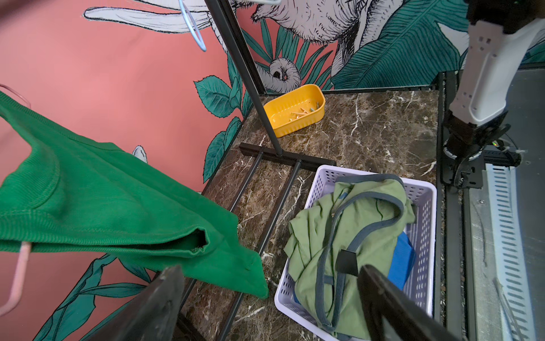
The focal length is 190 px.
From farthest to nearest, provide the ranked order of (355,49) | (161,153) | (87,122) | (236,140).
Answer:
(236,140) → (355,49) → (161,153) → (87,122)

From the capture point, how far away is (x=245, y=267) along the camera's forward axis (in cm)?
46.7

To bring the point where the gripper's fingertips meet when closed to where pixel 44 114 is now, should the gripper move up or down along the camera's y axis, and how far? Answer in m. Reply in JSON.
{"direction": "up", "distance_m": 0.156}

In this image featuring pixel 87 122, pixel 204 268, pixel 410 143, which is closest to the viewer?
pixel 204 268

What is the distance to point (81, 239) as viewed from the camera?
0.154 meters

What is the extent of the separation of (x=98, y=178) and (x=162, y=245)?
0.114 metres

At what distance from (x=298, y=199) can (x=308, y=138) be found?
9.09 inches

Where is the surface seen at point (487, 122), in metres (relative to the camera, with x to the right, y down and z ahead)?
(0.440, -0.080, 0.382)

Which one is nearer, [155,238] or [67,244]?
[67,244]

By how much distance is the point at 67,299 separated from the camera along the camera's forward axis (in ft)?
1.584

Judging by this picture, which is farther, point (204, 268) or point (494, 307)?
point (494, 307)

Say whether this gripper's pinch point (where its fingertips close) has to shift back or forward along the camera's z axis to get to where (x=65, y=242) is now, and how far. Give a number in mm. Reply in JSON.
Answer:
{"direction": "forward", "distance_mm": 49}

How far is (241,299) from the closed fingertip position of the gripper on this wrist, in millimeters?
496

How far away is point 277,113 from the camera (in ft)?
2.724

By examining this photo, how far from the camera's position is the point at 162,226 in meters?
0.276

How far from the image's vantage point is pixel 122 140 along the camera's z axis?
549 millimetres

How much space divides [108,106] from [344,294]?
2.290ft

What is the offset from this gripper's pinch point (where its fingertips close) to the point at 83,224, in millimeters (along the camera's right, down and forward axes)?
(-172, 2, 82)

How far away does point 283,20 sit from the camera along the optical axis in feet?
2.366

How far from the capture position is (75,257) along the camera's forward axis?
0.487m

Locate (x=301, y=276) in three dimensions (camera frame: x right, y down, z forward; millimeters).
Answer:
(68, 212, 389)

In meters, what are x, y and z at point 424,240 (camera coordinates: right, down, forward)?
(0.313, 0.140, 0.380)

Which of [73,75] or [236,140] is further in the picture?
[236,140]

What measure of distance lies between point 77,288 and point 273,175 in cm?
60.7

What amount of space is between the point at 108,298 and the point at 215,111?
67.8 cm

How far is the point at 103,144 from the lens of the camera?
345 millimetres

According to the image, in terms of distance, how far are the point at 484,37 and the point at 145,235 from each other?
0.494m
